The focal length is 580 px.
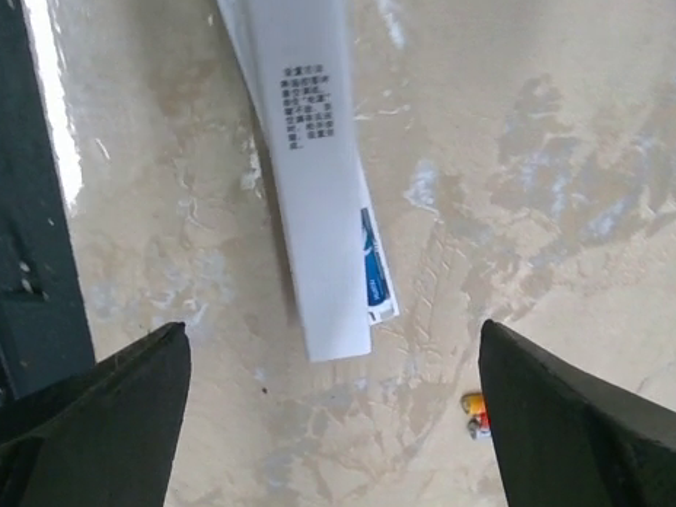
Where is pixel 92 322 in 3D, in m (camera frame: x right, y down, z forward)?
(-0.102, 0.029, 0.237)

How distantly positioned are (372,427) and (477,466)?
9.2 centimetres

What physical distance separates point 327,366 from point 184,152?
5.05 inches

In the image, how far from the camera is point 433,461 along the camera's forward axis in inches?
13.58

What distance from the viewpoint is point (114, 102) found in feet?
0.64

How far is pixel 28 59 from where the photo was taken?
0.18 m

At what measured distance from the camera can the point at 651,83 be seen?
0.797ft

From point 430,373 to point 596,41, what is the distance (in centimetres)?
17.5

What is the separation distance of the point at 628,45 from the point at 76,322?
0.25 m

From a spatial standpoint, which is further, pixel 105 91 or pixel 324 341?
pixel 324 341

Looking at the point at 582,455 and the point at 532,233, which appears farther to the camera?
the point at 532,233

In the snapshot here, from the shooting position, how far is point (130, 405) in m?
0.10

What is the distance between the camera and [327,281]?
22.3 cm

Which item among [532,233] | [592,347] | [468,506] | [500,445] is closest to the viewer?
[500,445]

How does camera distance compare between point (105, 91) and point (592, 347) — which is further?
point (592, 347)

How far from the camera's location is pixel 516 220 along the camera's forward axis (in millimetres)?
264

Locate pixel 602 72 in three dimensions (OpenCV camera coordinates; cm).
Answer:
(10.8, -7.4, 23.5)

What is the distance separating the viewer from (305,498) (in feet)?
1.10

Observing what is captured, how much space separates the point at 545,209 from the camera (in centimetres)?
26.5

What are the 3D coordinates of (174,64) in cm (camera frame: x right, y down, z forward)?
(-5.5, -6.3, 19.3)

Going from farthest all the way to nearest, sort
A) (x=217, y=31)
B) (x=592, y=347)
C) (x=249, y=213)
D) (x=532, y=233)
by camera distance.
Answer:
(x=592, y=347), (x=532, y=233), (x=249, y=213), (x=217, y=31)

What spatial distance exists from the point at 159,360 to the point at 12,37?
12.5 cm

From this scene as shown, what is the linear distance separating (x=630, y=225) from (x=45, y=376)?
0.28 m
